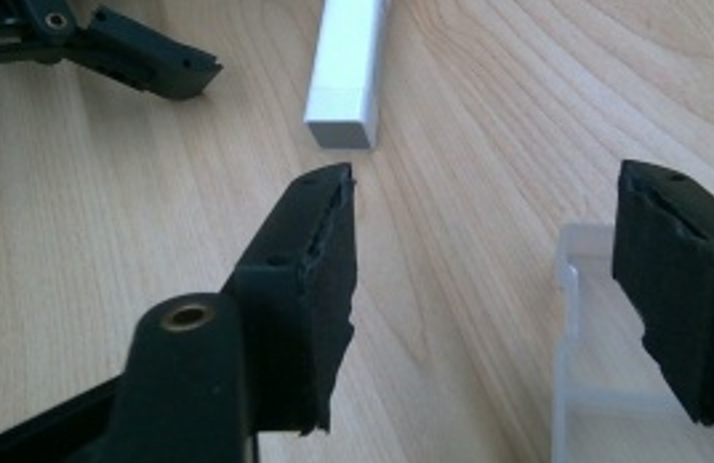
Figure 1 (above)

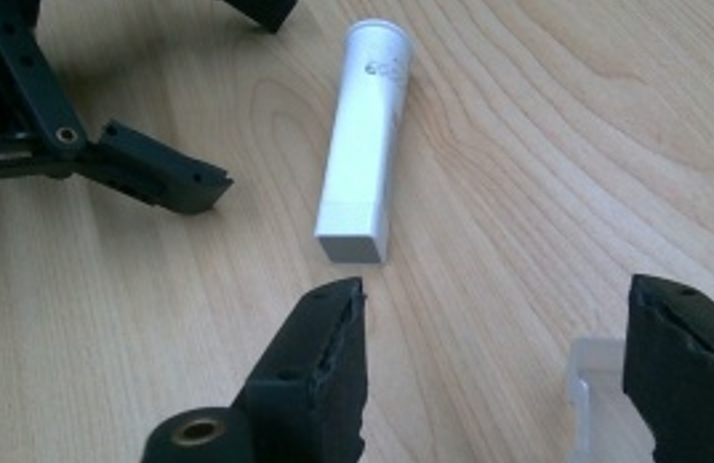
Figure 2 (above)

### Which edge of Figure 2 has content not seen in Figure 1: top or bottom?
Top

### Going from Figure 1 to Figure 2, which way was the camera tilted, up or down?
Up

